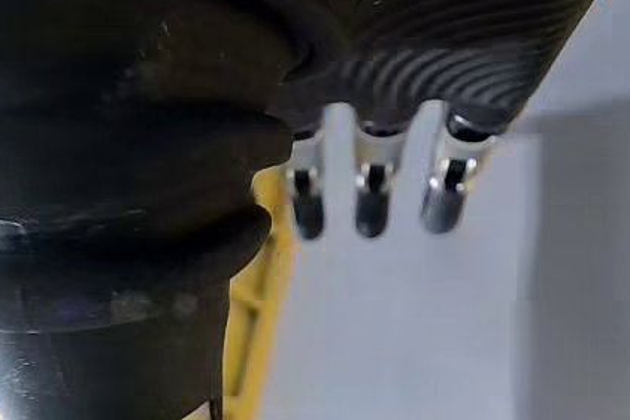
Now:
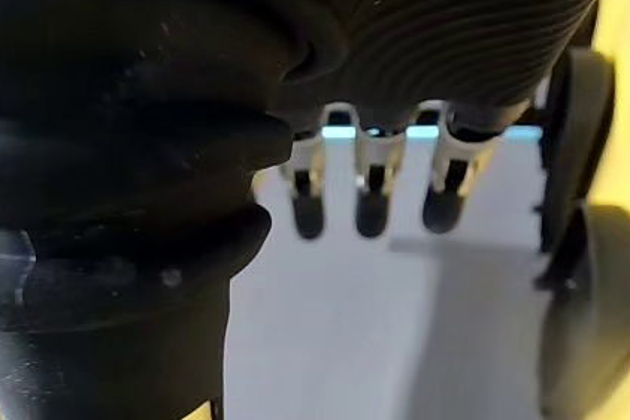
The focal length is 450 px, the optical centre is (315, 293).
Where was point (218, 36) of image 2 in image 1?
on the gripper
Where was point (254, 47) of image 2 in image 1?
on the gripper
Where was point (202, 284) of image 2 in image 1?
on the gripper
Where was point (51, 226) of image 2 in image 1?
on the gripper
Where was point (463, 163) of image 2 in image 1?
on the gripper
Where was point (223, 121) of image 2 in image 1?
on the gripper
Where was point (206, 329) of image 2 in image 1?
on the gripper
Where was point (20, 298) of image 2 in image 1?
on the gripper
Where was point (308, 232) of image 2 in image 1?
on the gripper
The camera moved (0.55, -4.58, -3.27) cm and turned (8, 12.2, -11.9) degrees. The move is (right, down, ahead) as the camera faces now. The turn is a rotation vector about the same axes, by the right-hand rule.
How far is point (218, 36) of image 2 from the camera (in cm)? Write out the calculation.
In image 1: it moves with the camera, so can't triangulate
Depth by eye ≈ 5.1 cm
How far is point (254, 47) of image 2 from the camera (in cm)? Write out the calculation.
In image 1: it moves with the camera, so can't triangulate
Depth by eye ≈ 5.6 cm
